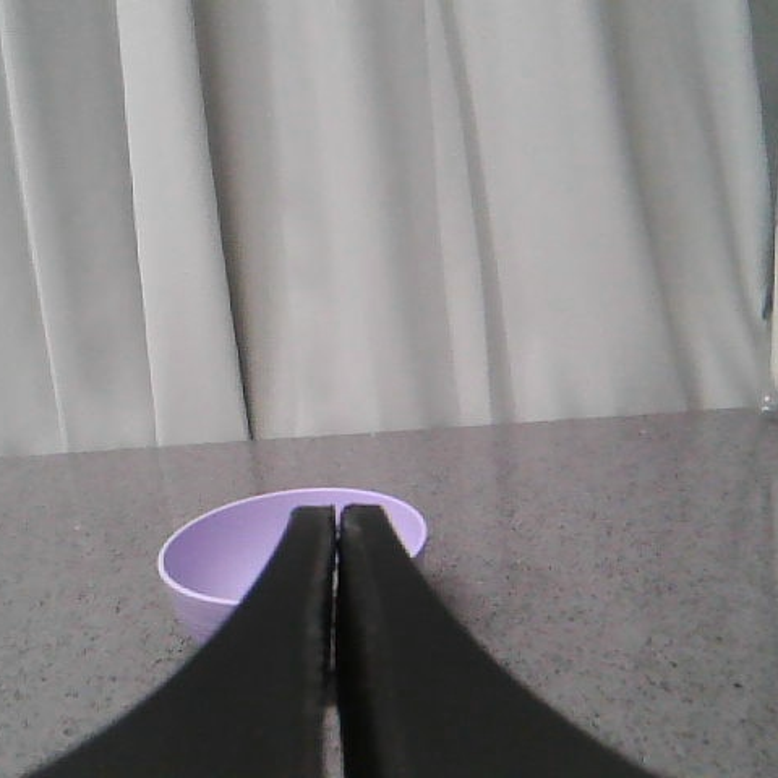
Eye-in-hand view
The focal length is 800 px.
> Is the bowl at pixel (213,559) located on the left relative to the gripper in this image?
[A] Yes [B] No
A
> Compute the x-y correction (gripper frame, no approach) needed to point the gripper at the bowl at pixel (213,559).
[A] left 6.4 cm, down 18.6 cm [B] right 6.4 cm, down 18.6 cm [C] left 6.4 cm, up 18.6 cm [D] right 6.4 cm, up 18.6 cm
A
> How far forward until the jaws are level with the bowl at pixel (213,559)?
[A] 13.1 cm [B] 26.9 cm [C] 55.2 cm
B
